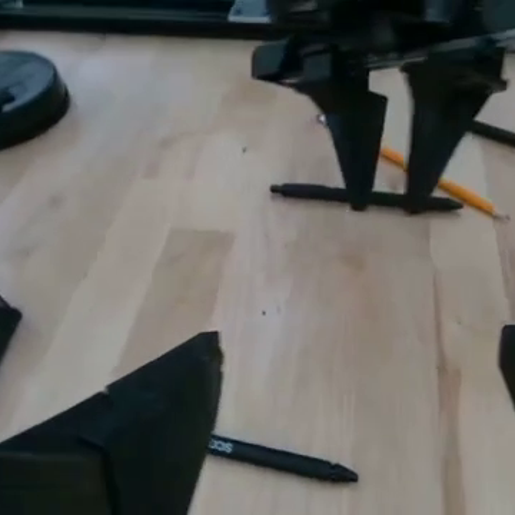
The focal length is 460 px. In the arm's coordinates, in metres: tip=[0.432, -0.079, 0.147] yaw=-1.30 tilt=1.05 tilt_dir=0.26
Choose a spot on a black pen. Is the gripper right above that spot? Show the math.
Black pen: pixel (309, 467)
Going straight down, the gripper lands at: (330, 503)
Gap right in the image ≈ -0.010 m
Gap up in the image ≈ 0.015 m
Image right, in the arm's axes = (cos(yaw), sin(yaw)) = (cos(-1.30), sin(-1.30)) = (0.267, -0.964)
Image up, in the arm's axes = (-sin(yaw), cos(yaw)) = (0.964, 0.267)
Move = gap right × image right + gap up × image up = -0.010 × (0.267, -0.964) + 0.015 × (0.964, 0.267) = (0.012, 0.014) m
Target = tip + move = (0.432, -0.079) + (0.012, 0.014) = (0.444, -0.065) m
Distance to move = √(0.012² + 0.014²) = 0.018 m
Lined up (within 0.02 m)? 0.018 < 0.02, so yes
